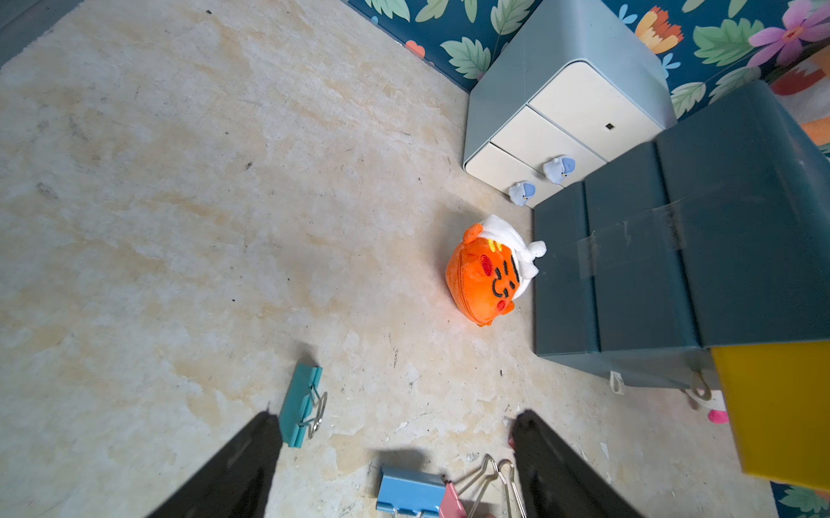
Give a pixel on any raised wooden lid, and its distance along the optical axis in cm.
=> not found
